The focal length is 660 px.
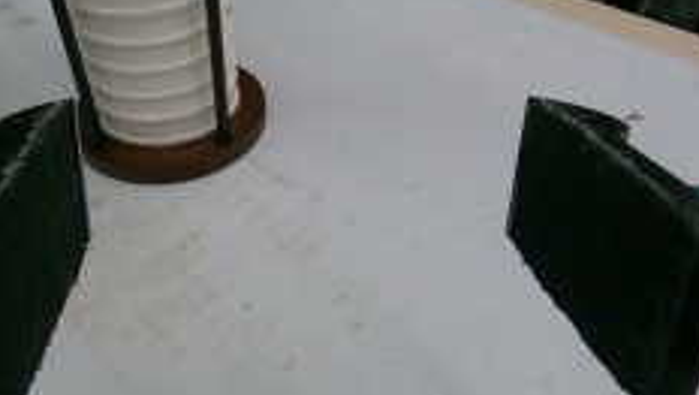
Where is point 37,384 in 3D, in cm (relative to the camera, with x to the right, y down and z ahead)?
(-11.6, 7.0, 23.1)

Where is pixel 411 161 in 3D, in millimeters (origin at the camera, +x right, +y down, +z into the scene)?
(29, -18, 338)

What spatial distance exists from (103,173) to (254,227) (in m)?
0.088

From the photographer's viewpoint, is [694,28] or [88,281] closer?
[88,281]

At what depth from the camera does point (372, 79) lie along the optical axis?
0.394 metres

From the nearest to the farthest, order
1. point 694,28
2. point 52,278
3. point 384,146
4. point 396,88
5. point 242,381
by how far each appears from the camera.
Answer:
point 52,278 < point 242,381 < point 384,146 < point 396,88 < point 694,28

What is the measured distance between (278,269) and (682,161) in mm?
208

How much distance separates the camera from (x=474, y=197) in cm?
32.1

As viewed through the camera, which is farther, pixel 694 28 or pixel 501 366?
pixel 694 28

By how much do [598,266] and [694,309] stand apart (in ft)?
0.051

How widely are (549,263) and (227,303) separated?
181mm

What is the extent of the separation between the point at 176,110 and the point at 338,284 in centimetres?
11.6

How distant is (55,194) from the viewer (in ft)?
0.290

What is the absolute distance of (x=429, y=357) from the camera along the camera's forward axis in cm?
25.3

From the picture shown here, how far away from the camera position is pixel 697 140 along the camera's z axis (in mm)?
362

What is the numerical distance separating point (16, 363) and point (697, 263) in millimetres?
80

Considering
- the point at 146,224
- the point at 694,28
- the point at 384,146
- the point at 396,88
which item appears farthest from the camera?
the point at 694,28

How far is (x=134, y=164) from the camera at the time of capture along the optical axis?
0.313m

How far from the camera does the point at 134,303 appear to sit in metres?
0.262

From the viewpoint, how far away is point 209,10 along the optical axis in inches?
10.92

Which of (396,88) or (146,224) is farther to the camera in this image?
(396,88)

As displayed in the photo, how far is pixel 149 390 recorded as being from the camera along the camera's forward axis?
233 mm

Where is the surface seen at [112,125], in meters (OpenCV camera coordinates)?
(-0.118, -0.036, 0.313)
